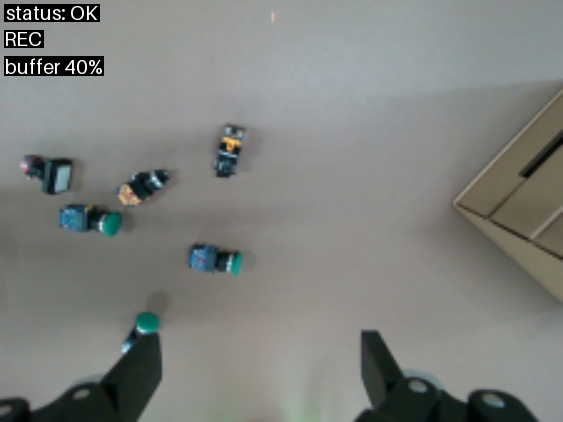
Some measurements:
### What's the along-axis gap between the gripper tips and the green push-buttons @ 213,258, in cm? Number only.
36.4

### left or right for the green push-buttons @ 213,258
left

